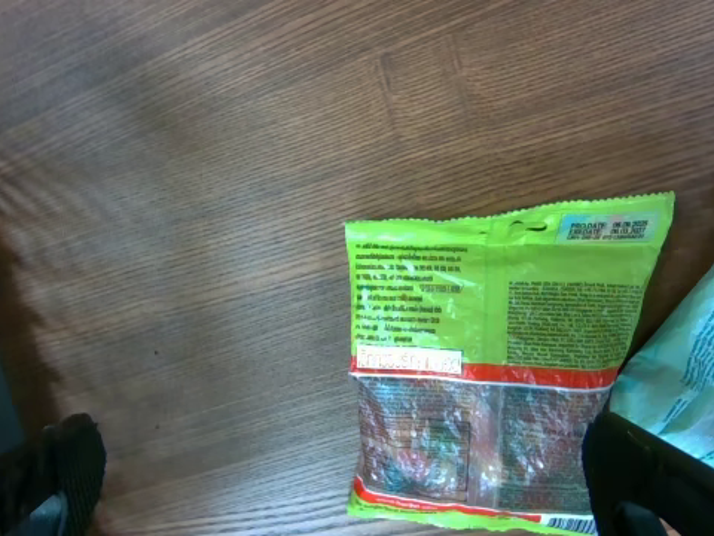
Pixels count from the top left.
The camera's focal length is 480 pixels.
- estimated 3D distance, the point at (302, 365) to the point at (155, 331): 8.7cm
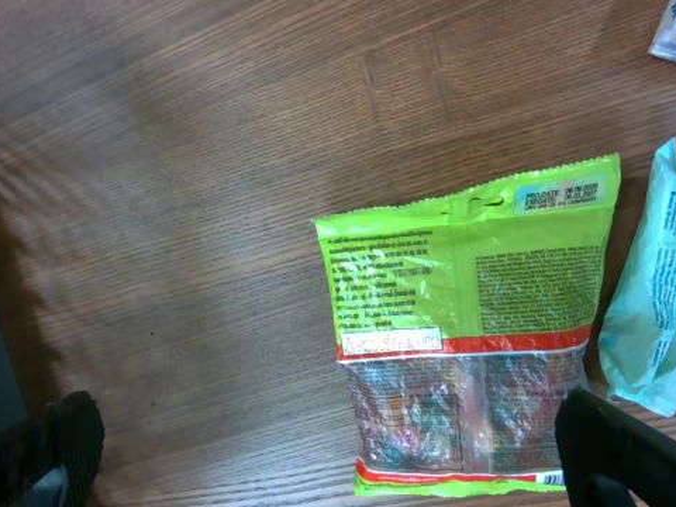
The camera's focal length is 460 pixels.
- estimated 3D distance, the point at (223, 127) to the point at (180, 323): 11.7cm
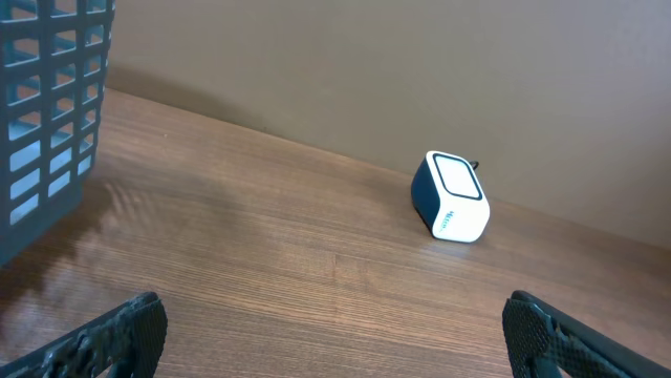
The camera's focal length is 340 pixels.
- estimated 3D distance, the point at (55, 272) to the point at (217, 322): 13.0cm
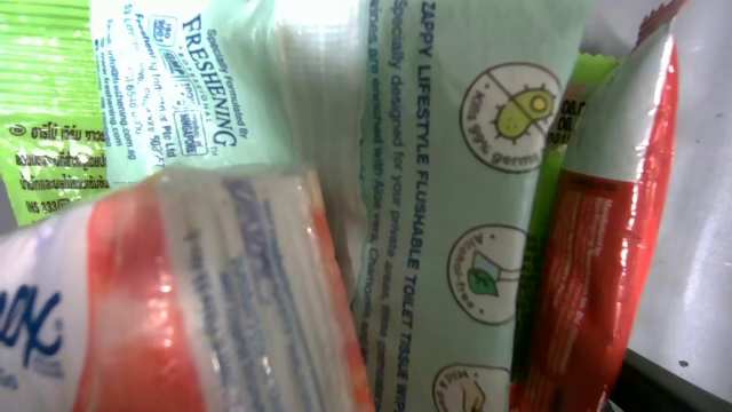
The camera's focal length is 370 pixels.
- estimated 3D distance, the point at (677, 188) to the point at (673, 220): 0.9cm
